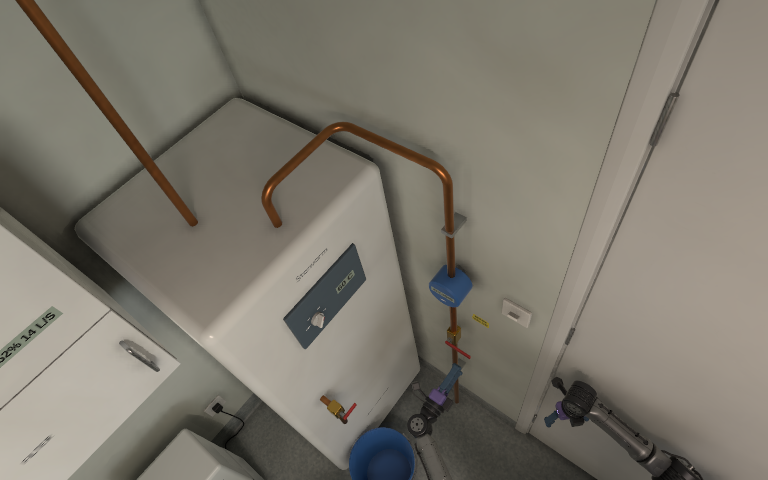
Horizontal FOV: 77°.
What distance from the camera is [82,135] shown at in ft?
3.771

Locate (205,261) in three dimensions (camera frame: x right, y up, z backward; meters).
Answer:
(-0.397, -0.048, -1.076)

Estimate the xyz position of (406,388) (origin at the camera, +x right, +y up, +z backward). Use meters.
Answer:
(0.105, -0.691, -2.253)

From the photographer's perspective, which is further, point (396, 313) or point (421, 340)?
point (421, 340)

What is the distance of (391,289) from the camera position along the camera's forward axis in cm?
157.8

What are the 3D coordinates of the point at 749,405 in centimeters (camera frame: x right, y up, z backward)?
(76.7, -34.7, -101.5)

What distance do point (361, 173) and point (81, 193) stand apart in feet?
2.313

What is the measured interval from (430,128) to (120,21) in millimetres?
753

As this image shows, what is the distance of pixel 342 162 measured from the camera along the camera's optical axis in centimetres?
119.5

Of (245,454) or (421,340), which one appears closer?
(421,340)

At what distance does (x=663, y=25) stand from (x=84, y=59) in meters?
1.130

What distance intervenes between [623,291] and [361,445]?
1.384 m

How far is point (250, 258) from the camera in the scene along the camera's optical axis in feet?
3.491

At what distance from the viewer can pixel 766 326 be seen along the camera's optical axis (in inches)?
32.75

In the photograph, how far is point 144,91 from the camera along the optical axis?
1220 millimetres

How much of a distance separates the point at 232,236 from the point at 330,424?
2.920ft

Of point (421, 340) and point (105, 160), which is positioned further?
point (421, 340)

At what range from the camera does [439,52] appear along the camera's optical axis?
0.835 metres

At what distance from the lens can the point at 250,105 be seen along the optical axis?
1380mm

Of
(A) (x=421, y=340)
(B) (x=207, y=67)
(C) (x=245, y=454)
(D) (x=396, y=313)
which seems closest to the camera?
(B) (x=207, y=67)

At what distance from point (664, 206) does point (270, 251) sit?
764mm

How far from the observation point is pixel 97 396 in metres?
1.048

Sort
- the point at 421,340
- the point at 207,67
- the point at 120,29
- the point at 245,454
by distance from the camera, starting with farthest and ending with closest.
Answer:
the point at 245,454
the point at 421,340
the point at 207,67
the point at 120,29
